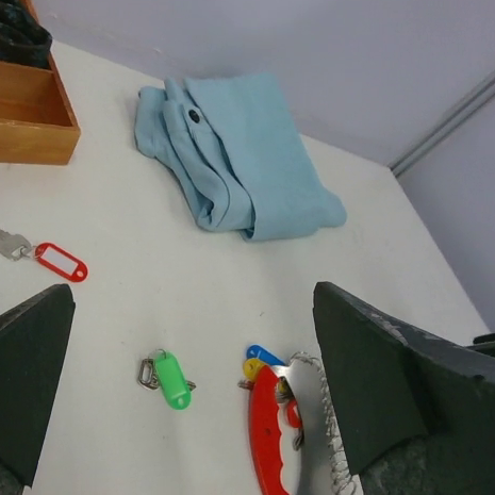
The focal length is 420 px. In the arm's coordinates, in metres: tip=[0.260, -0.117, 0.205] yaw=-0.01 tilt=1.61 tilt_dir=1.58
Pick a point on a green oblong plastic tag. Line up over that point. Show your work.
Green oblong plastic tag: at (168, 373)
Going straight down, the gripper lands at: (48, 439)
Gap right in the image: about 0.081 m
Gap up in the image: about 0.061 m
Image right, in the arm's axes = (cos(yaw), sin(yaw)) = (cos(-0.01), sin(-0.01)) = (1.000, -0.010)
Image up, in the arm's axes = (-sin(yaw), cos(yaw)) = (0.010, 1.000)
Move = gap right * image right + gap up * image up = 0.081 * (1.000, -0.010) + 0.061 * (0.010, 1.000) = (0.082, 0.060) m
Goal = tip + move = (0.260, -0.117) + (0.082, 0.060) = (0.342, -0.057) m
Length of the move = sqrt(0.082^2 + 0.060^2) = 0.102 m
Already lined up (within 0.02 m)? 0.102 >= 0.02, so no
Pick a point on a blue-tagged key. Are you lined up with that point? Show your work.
Blue-tagged key: at (257, 351)
Going straight down, the gripper lands at: (48, 439)
Gap right in the image: about 0.177 m
Gap up in the image: about 0.104 m
Image right, in the arm's axes = (cos(yaw), sin(yaw)) = (cos(-0.01), sin(-0.01)) = (1.000, -0.010)
Image up, in the arm's axes = (-sin(yaw), cos(yaw)) = (0.010, 1.000)
Move = gap right * image right + gap up * image up = 0.177 * (1.000, -0.010) + 0.104 * (0.010, 1.000) = (0.178, 0.102) m
Goal = tip + move = (0.260, -0.117) + (0.178, 0.102) = (0.438, -0.015) m
Length of the move = sqrt(0.178^2 + 0.102^2) = 0.205 m
Lined up (within 0.02 m)? 0.205 >= 0.02, so no
